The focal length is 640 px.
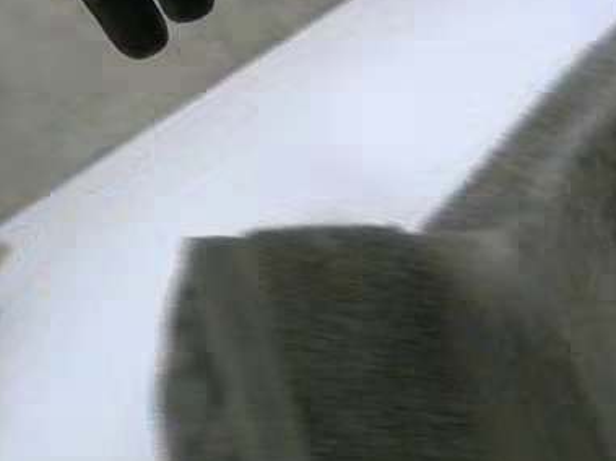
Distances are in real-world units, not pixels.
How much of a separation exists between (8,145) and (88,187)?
0.09 metres

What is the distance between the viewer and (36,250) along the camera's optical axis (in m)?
0.52

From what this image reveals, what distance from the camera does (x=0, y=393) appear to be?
0.37 meters

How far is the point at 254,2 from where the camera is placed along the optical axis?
0.63 m

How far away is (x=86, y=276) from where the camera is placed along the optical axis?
1.434 feet

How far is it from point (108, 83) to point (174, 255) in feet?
0.90

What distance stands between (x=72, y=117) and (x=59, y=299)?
0.24m

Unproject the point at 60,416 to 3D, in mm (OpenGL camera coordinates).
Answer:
(-118, -89, -327)

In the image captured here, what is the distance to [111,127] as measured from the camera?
622 millimetres

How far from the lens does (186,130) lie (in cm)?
57.5

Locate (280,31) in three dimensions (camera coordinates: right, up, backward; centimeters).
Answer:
(-2.8, 20.8, -65.4)

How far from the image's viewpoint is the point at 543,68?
1.227 ft

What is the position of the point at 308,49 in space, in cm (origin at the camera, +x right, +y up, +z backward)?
(0.0, 17.3, -59.9)

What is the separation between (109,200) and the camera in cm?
52.9

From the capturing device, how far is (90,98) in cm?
60.4

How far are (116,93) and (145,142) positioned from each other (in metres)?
0.06

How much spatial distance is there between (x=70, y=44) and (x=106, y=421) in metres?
0.39
